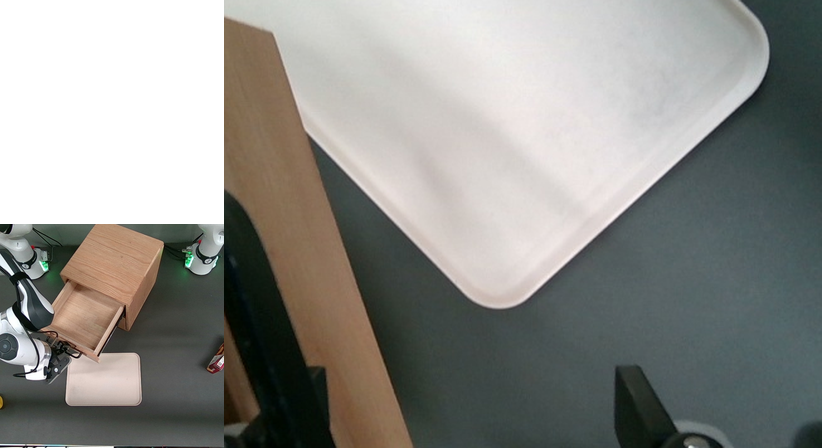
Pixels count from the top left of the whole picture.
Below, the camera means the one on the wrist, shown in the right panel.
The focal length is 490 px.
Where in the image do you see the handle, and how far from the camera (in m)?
(254, 321), 0.102 m

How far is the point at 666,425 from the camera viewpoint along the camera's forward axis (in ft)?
0.358

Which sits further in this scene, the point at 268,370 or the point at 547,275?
the point at 547,275

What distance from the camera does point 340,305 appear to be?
196 millimetres

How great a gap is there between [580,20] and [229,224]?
280 millimetres

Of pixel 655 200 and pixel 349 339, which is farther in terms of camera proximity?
pixel 655 200

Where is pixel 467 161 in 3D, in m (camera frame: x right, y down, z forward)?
(-0.041, -0.046, 0.355)

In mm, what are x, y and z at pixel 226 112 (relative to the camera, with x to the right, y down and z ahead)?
(-102, -38, 160)

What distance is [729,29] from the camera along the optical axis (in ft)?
1.029

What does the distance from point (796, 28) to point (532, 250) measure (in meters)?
0.226

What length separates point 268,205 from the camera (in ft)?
0.557

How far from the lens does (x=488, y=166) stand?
0.354 m

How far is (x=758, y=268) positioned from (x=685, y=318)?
0.202 ft

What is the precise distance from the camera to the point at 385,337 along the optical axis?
1.309 feet

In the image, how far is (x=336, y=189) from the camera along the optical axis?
0.375m

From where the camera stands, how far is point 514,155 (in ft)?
1.148

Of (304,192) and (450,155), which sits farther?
(450,155)

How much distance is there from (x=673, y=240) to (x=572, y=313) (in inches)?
3.61
